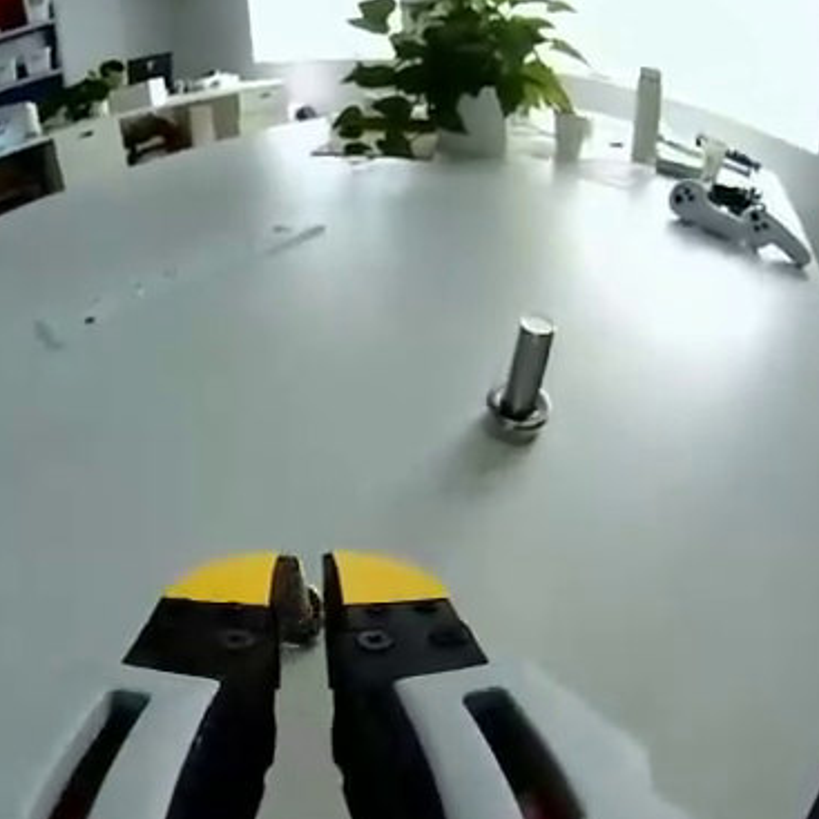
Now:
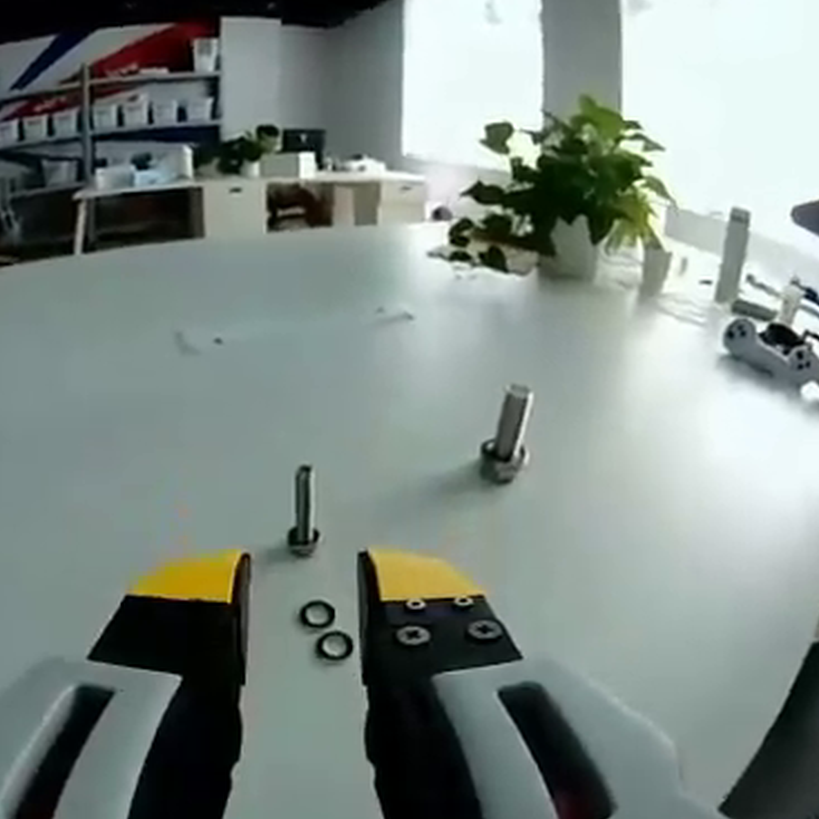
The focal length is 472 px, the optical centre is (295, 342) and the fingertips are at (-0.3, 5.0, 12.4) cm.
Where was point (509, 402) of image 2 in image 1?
[524, 340]
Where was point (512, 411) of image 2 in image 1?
[528, 352]
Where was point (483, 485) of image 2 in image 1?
[502, 451]
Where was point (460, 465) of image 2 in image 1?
[464, 427]
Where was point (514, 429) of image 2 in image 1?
[534, 376]
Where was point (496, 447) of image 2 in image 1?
[508, 399]
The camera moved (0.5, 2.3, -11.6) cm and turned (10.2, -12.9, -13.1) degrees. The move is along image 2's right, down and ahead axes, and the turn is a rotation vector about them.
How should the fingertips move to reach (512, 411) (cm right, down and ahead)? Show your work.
In image 1: (528, 352)
Lens distortion: noticeable, but triangulation still works here
Corrected for the turn = (528, 352) rotated by (-10.2, 12.9, 13.1) degrees = (669, 523)
Parallax in x = 669 - 512 = 157 px
Pixels from centre = 669 - 295 = 374 px
Depth = (focal length * move right - pixels from centre * move ahead) / parallax = (472 * 0.5 - 374 * (-11.6)) / 157 = (236 - (-4338.4)) / 157 = 4574.4 / 157 = 29.1 cm
Right of the camera: about 14.6 cm
Down from the camera: about 4.7 cm
Offset = (right, down, depth) - fingertips = (14.6, 4.7, 29.1) - (-0.3, 5.0, 12.4) = (14.9, -0.3, 16.7) cm
Is that point where the fingertips would close? no
